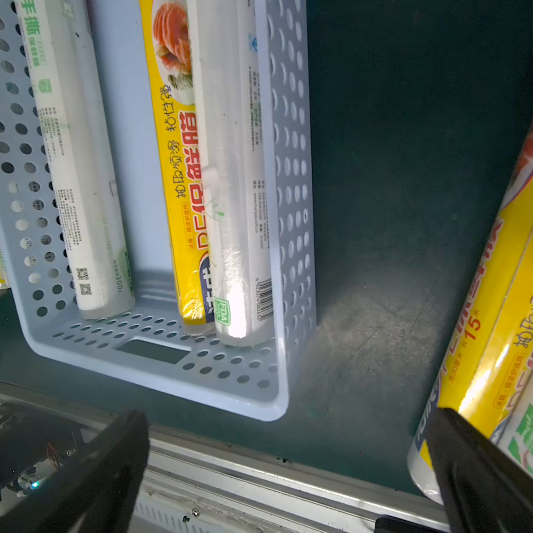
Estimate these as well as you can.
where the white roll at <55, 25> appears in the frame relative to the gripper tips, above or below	above
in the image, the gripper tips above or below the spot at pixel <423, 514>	above
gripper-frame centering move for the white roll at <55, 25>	left by 17 centimeters, then up by 14 centimeters
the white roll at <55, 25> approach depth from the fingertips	21 centimeters
